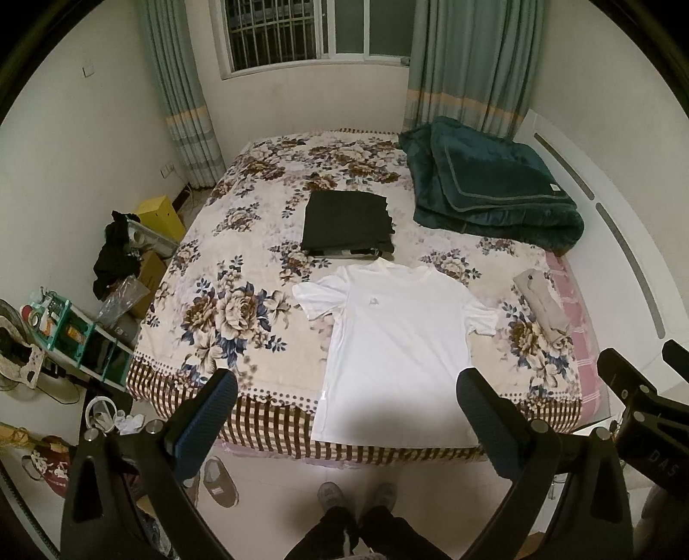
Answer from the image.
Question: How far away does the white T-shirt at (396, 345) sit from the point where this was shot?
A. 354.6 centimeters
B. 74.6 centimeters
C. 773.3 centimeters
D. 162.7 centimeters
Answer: B

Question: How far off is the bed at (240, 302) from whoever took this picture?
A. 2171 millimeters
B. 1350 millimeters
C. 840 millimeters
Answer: C

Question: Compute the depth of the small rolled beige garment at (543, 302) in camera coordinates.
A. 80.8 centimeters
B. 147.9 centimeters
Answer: A

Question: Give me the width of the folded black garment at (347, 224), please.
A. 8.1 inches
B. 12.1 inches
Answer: B

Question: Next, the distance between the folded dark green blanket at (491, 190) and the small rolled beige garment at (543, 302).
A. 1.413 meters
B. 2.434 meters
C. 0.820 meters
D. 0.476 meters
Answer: D

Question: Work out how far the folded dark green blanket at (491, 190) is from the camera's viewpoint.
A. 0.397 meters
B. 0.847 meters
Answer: B

